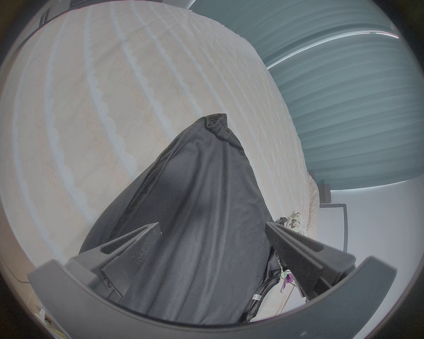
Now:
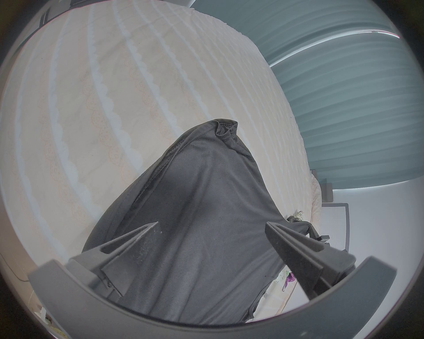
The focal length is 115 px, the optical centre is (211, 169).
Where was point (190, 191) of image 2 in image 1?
[185, 195]
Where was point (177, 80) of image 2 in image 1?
[172, 83]
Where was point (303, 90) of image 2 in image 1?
[300, 91]
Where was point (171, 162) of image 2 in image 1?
[165, 167]
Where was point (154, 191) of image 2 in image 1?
[148, 195]
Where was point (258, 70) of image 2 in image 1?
[255, 72]
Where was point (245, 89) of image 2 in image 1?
[241, 91]
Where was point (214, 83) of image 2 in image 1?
[210, 86]
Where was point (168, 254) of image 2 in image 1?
[163, 257]
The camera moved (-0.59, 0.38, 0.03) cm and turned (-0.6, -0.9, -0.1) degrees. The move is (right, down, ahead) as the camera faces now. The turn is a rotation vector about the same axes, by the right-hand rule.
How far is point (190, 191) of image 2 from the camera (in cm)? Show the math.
Match in image 1: (185, 195)
Lens distortion: small
Corrected for the turn = (185, 195) rotated by (0.6, 0.9, 0.1) degrees = (187, 194)
Disparity in x = 187 - 190 = -3 px, too small to triangulate
Depth by eye: about 16.9 cm
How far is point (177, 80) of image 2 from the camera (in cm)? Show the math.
Match in image 1: (172, 83)
Lens distortion: too large to triangulate
Depth by eye: about 17.7 cm
